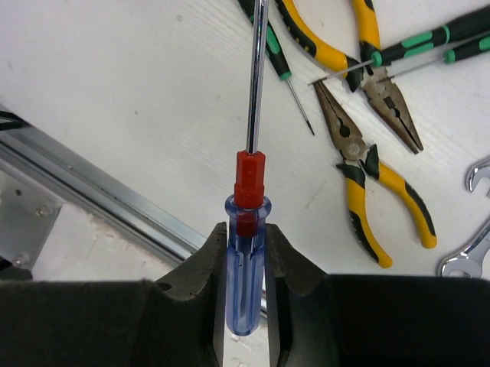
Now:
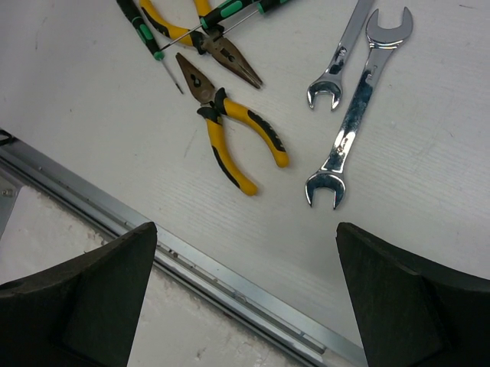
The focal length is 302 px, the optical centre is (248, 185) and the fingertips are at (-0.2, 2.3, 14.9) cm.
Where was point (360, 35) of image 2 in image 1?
out of view
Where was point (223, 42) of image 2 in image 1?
[390, 88]
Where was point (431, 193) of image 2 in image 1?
out of view
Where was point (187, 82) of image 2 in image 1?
[327, 124]
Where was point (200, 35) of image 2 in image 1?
[362, 71]
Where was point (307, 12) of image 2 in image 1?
out of view
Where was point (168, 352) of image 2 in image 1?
out of view
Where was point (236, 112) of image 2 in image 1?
[391, 182]
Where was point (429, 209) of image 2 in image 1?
out of view
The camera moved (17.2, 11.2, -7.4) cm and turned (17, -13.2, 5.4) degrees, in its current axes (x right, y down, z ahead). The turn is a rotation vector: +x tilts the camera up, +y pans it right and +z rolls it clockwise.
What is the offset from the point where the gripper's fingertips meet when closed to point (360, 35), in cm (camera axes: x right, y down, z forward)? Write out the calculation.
In image 1: out of view, so can't triangulate
Depth: about 24.9 cm
Right of the camera: about 9.4 cm
Down from the camera: about -12.5 cm
Offset = (right, down, depth) - fingertips = (9.4, -12.5, 24.9) - (-0.2, 2.3, 14.9) = (9.6, -14.8, 10.0) cm
Between the fingers? no
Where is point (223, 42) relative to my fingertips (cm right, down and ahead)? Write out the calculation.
In image 1: (390, 88)
Lens distortion: small
Corrected for the turn = (390, 88) rotated by (-17, 13.2, -5.4) degrees = (468, 157)
Shift in x = 468 - 223 = 245 px
Pixels from centre = 468 - 248 = 220 px
Depth = (focal length * move right - pixels from centre * move ahead) / shift = (302 * 17.2 - 220 * (-7.4)) / 245 = (5194.4 - (-1628)) / 245 = 6822.4 / 245 = 27.8 cm
Right of the camera = (x - centre x) * depth / focal length = (223 - 248) * 27.8 / 302 = -2.3 cm
Down from the camera = (y - centre y) * depth / focal length = (42 - 185) * 27.8 / 302 = -13.2 cm
Offset = (right, down, depth) - fingertips = (-2.3, -13.2, 27.8) - (-0.2, 2.3, 14.9) = (-2.1, -15.5, 12.9) cm
Between the fingers? no
